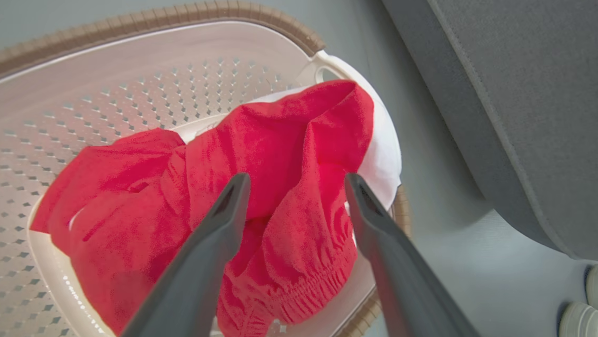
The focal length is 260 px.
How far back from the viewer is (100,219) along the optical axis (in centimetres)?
18.9

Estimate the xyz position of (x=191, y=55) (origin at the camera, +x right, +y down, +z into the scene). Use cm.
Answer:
(-8.4, -8.8, 19.9)

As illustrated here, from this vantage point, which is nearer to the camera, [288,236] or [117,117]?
[288,236]

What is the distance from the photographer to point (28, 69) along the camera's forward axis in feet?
0.458

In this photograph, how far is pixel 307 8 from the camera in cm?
38.8

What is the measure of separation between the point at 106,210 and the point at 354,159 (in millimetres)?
185

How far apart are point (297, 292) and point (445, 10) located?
32.4 centimetres

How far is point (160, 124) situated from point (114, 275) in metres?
0.145

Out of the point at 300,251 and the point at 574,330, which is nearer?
the point at 300,251

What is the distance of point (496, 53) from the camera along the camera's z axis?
9.79 inches

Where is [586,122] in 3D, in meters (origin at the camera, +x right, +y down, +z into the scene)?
(0.256, -0.041, 0.208)

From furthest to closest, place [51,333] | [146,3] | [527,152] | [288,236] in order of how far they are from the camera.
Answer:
1. [146,3]
2. [527,152]
3. [51,333]
4. [288,236]

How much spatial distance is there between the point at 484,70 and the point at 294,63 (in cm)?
21.8

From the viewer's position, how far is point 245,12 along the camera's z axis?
0.578 feet

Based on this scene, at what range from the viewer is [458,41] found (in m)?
0.276

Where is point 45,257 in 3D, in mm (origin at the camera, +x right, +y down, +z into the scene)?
(-228, 80, 227)

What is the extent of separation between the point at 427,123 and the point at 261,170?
1.164ft

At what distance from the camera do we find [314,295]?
0.142 m

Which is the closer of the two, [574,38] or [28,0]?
[574,38]

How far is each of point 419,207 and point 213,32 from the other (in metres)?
0.349

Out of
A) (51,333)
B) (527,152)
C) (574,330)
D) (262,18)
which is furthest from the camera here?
(574,330)

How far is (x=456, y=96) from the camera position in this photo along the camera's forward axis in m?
0.311

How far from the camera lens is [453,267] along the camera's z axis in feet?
1.246
